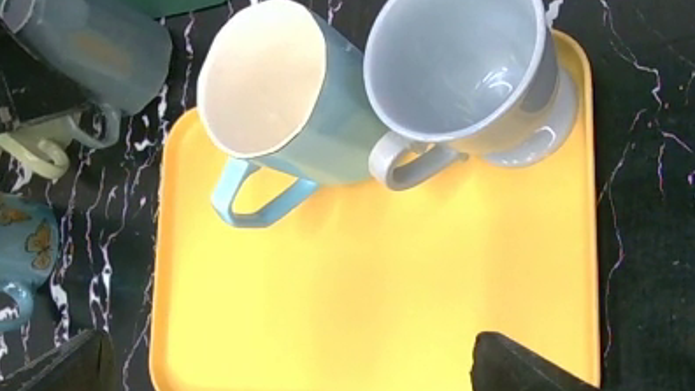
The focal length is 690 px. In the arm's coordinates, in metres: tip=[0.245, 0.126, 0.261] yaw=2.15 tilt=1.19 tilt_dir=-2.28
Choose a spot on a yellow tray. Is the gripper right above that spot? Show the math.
Yellow tray: at (339, 312)
Going straight down, the gripper lands at: (577, 384)
Gap right in the picture: about -0.137 m
Gap up in the picture: about 0.049 m
Picture right, in the arm's axes = (cos(yaw), sin(yaw)) = (cos(2.15), sin(2.15)) = (-0.547, 0.837)
Picture up, in the arm's axes = (-sin(yaw), cos(yaw)) = (-0.837, -0.547)
Move = gap right * picture right + gap up * picture up = -0.137 * (-0.547, 0.837) + 0.049 * (-0.837, -0.547) = (0.034, -0.141) m
Goal = tip + move = (0.245, 0.126) + (0.034, -0.141) = (0.279, -0.015) m
Distance to move = sqrt(0.034^2 + (-0.141)^2) = 0.145 m
Lined up (within 0.02 m)? 0.145 >= 0.02, so no
